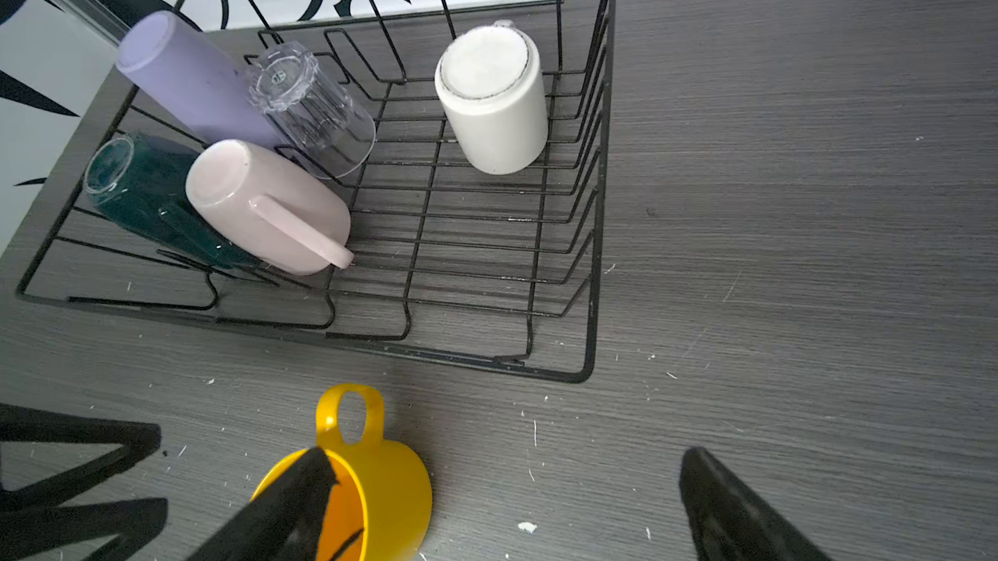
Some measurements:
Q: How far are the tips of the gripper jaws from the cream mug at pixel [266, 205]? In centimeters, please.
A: The gap is 25.8cm.
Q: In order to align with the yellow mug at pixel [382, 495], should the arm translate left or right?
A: I'm going with left.
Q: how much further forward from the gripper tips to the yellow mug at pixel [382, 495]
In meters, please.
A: Close to 0.078m.
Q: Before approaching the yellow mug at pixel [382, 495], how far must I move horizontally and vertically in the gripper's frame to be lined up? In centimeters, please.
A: It's 7.1cm to the left and 13.5cm down.
